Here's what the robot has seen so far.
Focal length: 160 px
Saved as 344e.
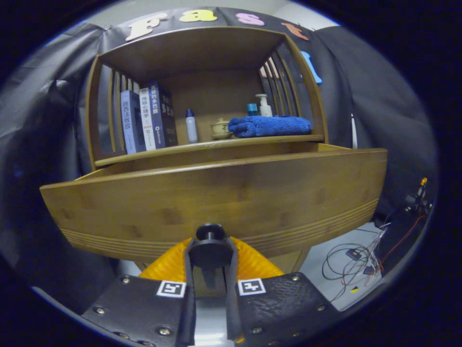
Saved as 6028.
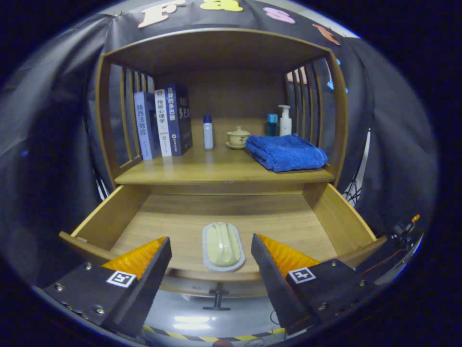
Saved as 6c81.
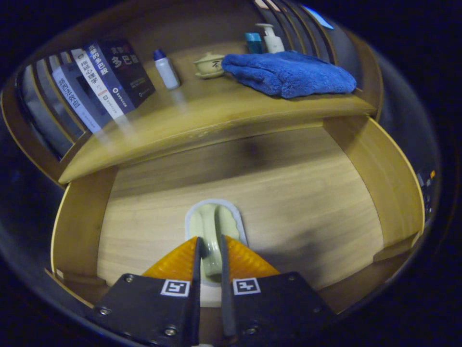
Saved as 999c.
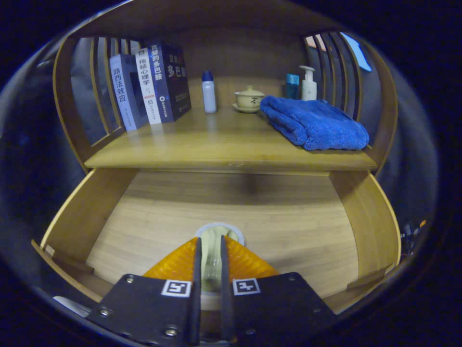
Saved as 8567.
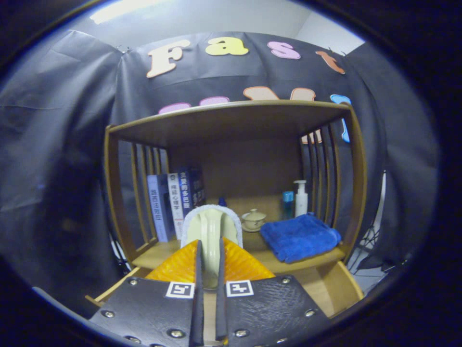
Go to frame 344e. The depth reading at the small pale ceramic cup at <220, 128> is 500 mm.
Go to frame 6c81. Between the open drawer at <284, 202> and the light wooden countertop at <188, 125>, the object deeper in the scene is the open drawer.
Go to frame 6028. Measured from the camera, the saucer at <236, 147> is 516 mm away.
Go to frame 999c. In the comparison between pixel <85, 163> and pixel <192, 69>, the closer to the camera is pixel <85, 163>.
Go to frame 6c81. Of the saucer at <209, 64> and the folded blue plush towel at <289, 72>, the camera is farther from the saucer.
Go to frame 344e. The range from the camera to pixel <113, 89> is 310 mm.
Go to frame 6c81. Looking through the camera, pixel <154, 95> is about 308 mm away.
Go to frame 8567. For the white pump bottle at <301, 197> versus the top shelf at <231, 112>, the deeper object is the white pump bottle.
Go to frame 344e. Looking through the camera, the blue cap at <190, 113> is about 501 mm away.
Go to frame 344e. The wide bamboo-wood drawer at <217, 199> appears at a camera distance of 134 mm.
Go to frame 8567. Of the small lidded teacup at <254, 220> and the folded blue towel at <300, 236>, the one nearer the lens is the folded blue towel.
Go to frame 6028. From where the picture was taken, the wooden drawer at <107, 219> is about 243 mm away.
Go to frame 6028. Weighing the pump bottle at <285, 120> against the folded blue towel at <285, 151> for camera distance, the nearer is the folded blue towel.
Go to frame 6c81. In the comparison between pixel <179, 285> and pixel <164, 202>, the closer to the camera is pixel <179, 285>.
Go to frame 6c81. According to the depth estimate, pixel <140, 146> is 149 mm from the camera.
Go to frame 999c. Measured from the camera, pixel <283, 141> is 235 mm away.
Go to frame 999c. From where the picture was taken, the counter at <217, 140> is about 243 mm away.
